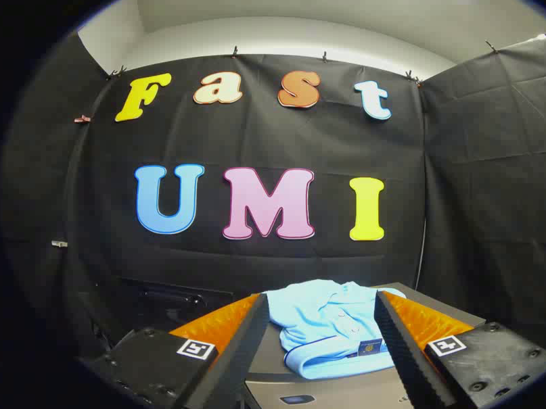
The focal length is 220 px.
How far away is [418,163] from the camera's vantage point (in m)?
0.863

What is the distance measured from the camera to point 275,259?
0.772m

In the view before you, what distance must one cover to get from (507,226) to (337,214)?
0.670 metres

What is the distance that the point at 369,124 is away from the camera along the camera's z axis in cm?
87.2

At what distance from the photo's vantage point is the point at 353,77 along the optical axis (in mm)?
908

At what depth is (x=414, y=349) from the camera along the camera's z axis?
0.060m

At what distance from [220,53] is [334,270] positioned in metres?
1.366

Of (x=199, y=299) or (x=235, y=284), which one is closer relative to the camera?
(x=199, y=299)

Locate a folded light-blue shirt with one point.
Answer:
(327, 329)

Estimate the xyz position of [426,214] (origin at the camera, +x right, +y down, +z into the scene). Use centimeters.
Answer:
(69.1, 5.6, 83.3)

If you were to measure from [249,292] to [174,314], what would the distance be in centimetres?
35.1

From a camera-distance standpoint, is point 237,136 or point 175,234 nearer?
point 175,234

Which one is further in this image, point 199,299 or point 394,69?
point 394,69

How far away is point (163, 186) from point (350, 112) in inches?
33.96

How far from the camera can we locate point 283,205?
0.807m

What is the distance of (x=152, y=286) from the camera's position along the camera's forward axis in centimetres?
45.2

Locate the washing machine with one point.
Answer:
[323,403]

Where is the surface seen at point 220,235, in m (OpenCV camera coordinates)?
(-0.189, 0.125, 0.773)

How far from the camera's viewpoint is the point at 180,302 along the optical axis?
1.456ft
